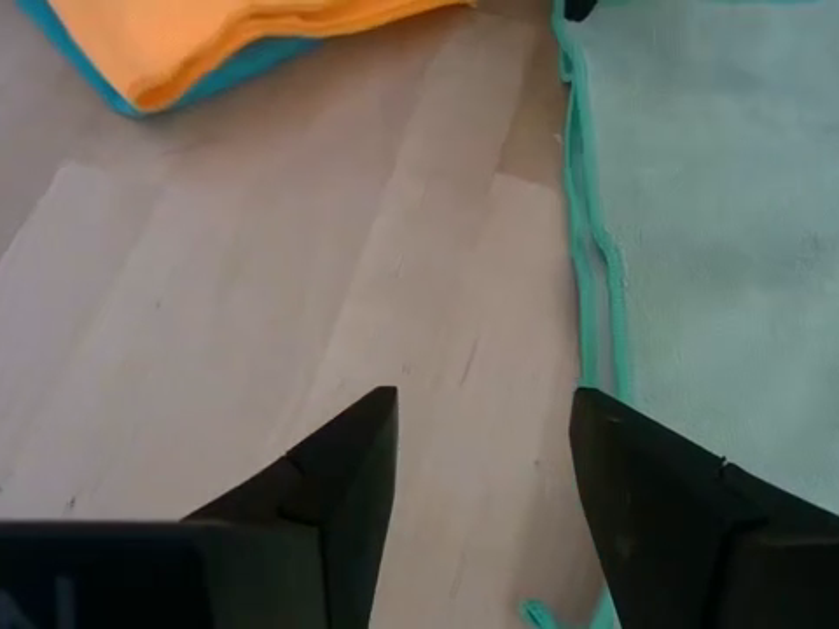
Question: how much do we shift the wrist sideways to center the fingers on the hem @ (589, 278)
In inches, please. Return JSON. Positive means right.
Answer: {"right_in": 2.2}

